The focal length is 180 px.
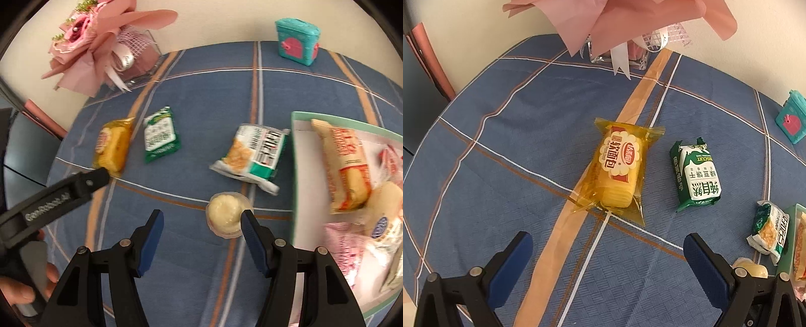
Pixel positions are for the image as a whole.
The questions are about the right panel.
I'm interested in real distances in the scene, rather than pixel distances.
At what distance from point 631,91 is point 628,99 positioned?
0.72 inches

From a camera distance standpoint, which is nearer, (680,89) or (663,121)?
(663,121)

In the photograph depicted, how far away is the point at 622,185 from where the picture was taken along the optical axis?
0.146 metres

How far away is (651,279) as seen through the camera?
0.141m

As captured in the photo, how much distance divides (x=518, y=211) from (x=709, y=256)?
0.595ft

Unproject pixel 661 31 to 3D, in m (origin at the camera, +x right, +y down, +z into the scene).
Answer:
(0.067, -0.161, 0.167)

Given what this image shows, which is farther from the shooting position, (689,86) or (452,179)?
(689,86)

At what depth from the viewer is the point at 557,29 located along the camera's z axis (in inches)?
5.99

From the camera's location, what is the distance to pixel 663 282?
13.9cm

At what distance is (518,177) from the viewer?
19.7 centimetres

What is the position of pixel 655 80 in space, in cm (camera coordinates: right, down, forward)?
(8.6, -14.2, 27.4)

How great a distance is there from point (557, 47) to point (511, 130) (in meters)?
0.262

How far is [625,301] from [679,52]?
46.0 centimetres

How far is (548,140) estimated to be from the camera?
8.65 inches

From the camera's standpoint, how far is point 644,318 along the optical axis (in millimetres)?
122

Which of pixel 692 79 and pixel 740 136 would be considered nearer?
pixel 740 136

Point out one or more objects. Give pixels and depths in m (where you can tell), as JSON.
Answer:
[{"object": "green biscuit packet", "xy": [696, 177], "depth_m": 0.165}, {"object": "pink bouquet", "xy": [618, 7]}, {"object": "yellow bread packet", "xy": [619, 171], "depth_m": 0.150}]

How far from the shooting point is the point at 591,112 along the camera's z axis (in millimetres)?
240
